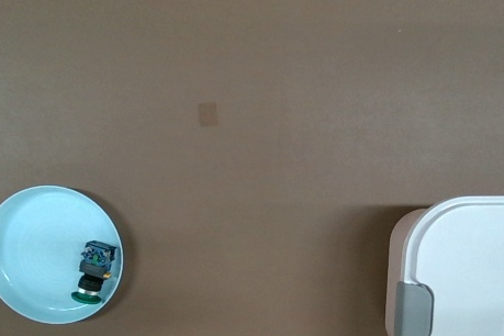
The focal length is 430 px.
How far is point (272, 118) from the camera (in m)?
0.549
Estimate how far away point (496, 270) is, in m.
0.424
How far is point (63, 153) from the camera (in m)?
0.555
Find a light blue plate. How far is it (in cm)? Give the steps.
Position in the image: (37, 234)
Edges: (52, 186), (52, 323)
Size in the image = 323 - 186 = 137 px
Real size ≈ 18.4 cm
Depth = focal length × real size / size in the image = 430 × 18.4 / 137 = 57.8 cm
